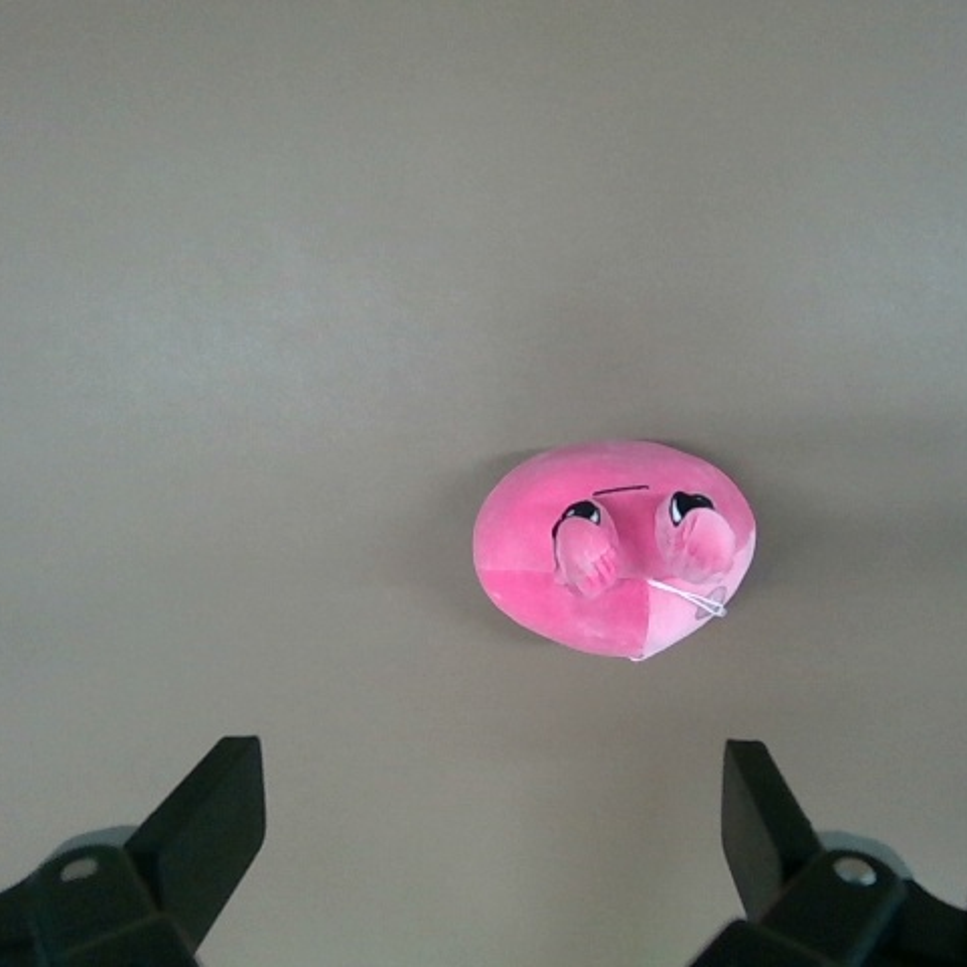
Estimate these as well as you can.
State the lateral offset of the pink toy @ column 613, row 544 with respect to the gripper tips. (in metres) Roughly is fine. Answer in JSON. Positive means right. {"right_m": 0.05}
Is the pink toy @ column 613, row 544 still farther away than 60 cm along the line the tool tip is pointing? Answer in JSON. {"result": false}
